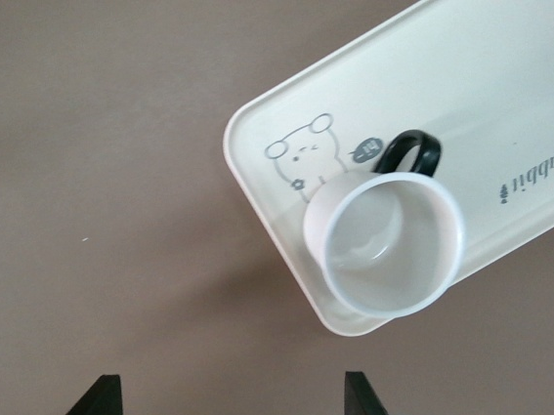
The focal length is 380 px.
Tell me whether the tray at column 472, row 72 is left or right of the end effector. Right.
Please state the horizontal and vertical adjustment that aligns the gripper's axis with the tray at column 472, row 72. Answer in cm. Right: 18.1 cm, then up: 18.3 cm.
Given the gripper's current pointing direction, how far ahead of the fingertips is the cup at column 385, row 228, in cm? 16.7 cm.
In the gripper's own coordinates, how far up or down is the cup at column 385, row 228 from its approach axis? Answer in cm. Up: 5.6 cm.
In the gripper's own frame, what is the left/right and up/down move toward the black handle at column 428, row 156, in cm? Right: 11.8 cm, then up: 10.7 cm.
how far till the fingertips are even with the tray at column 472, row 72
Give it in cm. 15.4 cm.
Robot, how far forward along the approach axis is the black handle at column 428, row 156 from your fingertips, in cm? 8.5 cm.
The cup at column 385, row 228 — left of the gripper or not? No.
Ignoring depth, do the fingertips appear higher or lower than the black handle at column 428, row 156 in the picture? Lower.
